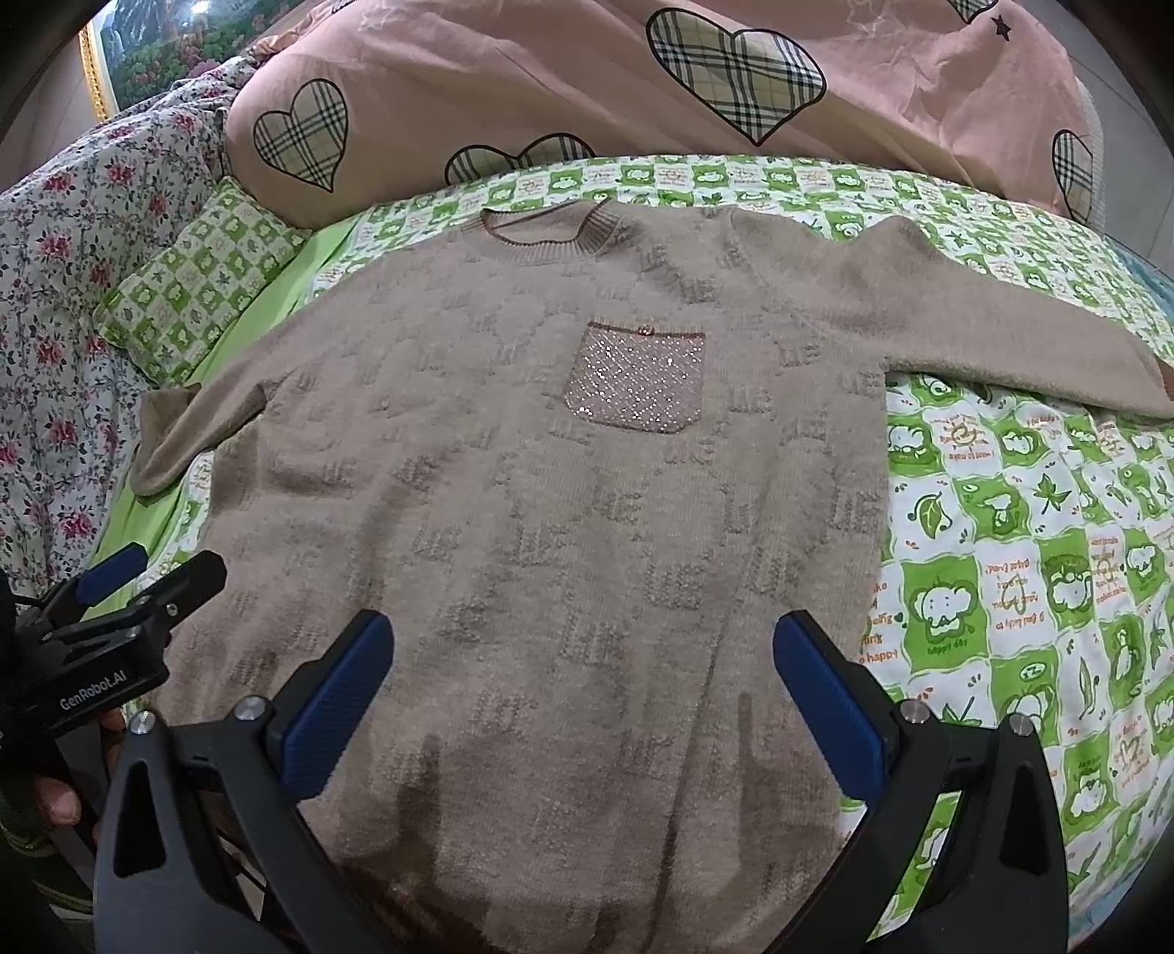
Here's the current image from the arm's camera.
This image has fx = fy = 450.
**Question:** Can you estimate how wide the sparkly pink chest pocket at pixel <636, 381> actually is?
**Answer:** 77 millimeters or so.

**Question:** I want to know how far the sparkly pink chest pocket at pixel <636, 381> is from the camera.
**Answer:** It's roughly 259 millimeters from the lens.

